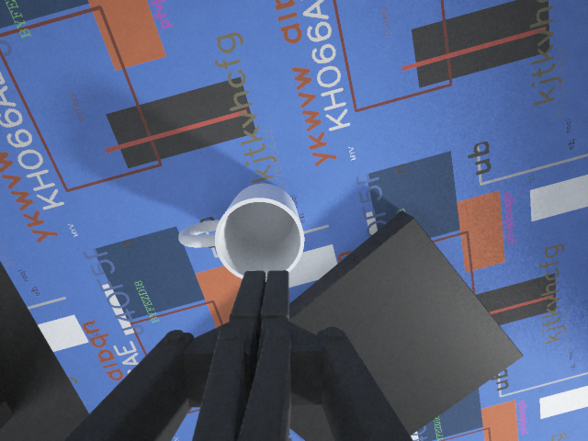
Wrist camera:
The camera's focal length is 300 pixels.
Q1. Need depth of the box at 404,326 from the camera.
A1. 31.0 cm

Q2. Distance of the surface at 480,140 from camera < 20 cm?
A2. No

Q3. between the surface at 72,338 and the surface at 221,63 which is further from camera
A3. The surface at 72,338

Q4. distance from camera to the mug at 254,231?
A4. 29.9 cm

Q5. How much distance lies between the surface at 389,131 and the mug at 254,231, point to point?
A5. 16.5 cm

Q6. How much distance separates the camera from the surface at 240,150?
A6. 28.1 cm

